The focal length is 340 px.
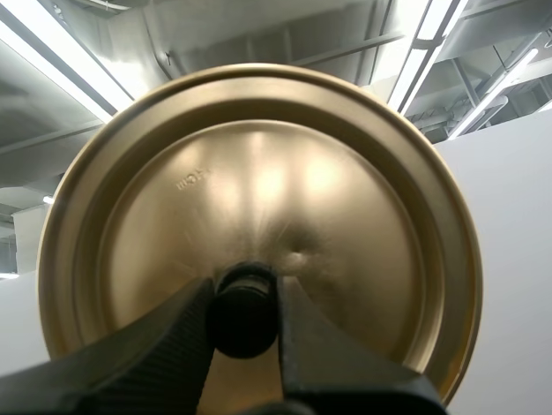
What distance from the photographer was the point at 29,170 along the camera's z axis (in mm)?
2624

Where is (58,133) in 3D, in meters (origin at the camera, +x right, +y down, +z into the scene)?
(-1.451, -0.492, 2.295)

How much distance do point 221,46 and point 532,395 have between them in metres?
2.153

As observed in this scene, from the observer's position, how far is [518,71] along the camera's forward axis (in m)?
3.248

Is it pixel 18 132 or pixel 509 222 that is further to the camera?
pixel 18 132

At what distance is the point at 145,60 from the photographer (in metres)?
2.048

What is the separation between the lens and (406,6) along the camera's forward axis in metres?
2.109

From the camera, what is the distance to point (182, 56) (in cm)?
207.7

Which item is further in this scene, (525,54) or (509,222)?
(525,54)

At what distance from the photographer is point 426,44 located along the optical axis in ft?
7.389

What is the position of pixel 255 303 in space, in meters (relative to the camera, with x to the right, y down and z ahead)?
(-0.007, 0.032, 0.114)

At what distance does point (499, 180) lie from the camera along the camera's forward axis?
18.60 inches

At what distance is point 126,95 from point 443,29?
6.396ft

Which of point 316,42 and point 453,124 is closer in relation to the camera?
point 316,42

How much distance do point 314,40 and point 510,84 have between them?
235.7cm

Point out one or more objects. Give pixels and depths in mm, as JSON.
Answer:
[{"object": "knob", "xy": [243, 313], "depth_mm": 115}]

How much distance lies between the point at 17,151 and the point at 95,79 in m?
1.095

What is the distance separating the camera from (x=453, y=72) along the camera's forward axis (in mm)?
3637
